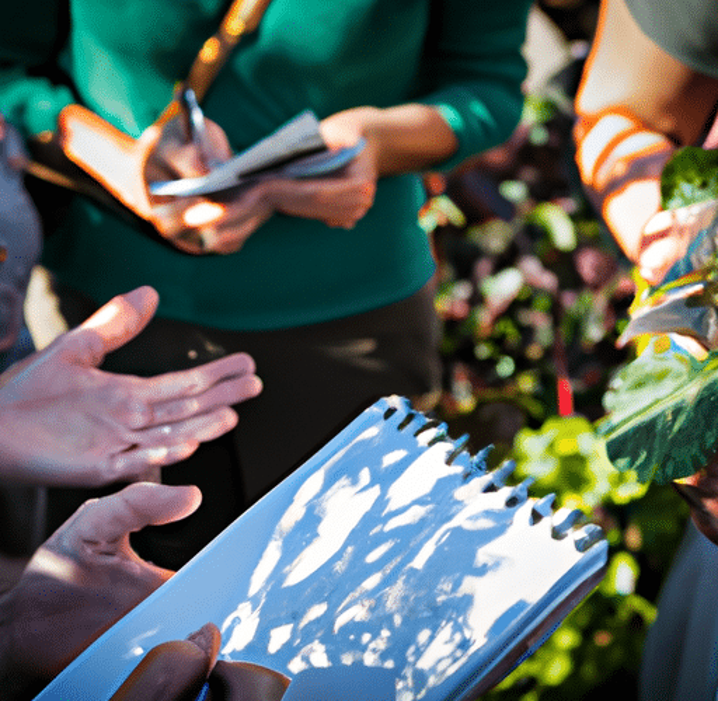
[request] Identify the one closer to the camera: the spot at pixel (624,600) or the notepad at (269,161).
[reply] notepad at (269,161)
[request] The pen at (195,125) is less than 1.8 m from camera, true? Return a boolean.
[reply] true
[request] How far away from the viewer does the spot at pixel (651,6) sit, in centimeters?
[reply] 98.7
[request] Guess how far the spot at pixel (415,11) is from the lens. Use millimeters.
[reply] 1064
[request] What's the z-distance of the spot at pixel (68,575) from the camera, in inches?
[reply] 36.1
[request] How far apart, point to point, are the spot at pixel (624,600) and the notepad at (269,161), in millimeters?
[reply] 812
